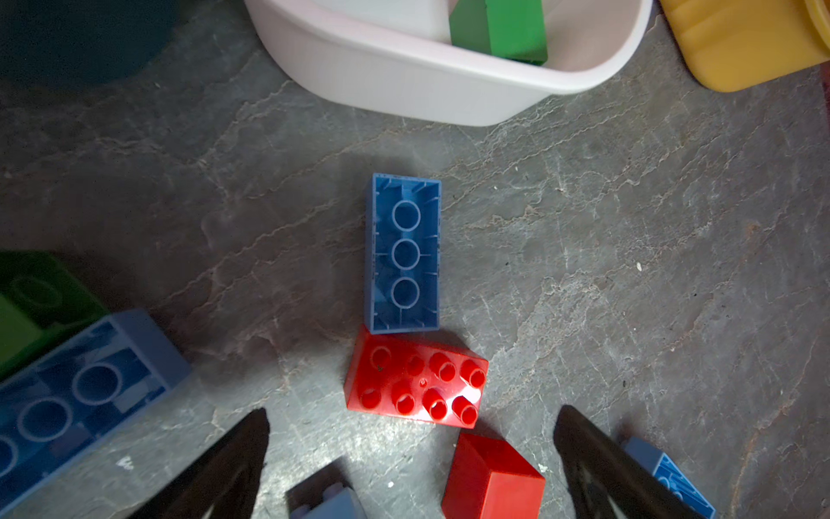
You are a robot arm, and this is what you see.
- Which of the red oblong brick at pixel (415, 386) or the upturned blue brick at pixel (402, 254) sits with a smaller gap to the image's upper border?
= the upturned blue brick
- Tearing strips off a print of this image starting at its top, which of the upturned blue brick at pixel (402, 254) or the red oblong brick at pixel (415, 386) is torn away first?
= the upturned blue brick
